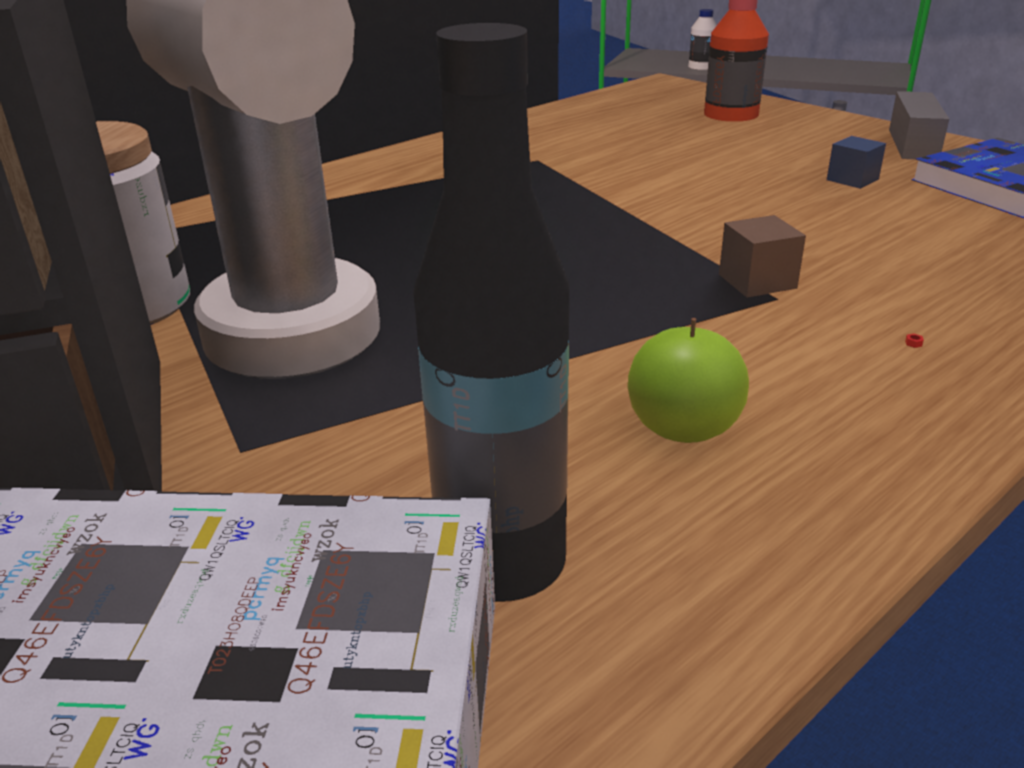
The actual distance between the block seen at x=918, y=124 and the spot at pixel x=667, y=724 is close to 728 mm.
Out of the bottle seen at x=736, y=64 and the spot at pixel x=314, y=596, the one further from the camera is the bottle seen at x=736, y=64.
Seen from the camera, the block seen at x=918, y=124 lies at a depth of 863 mm.
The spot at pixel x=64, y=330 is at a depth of 420 mm.
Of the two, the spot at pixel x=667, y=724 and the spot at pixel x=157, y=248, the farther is the spot at pixel x=157, y=248.
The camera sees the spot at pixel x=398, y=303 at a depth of 639 mm.
